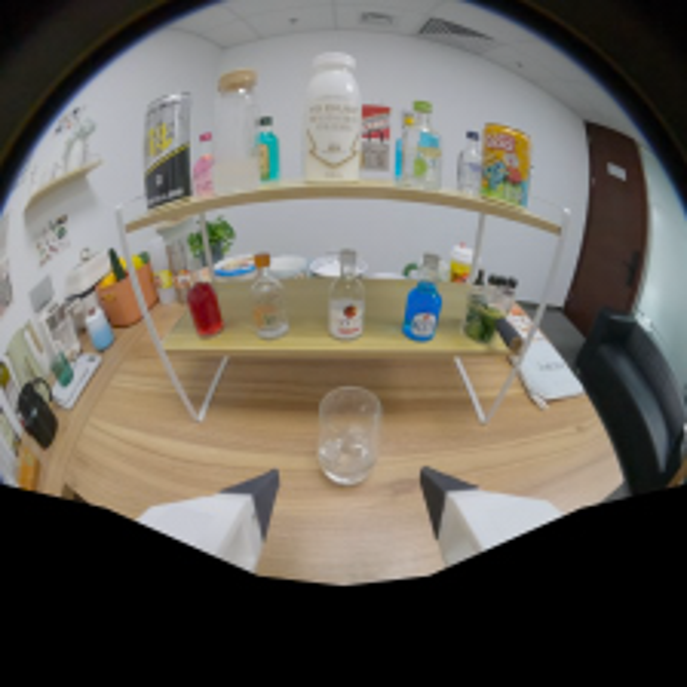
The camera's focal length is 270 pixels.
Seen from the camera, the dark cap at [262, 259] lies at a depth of 259 millimetres.
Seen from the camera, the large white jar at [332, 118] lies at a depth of 161 millimetres.
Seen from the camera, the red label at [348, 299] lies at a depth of 272 millimetres.
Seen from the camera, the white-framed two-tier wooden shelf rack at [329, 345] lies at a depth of 299 millimetres.
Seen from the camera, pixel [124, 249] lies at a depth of 199 millimetres.
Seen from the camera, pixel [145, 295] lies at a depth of 649 millimetres.
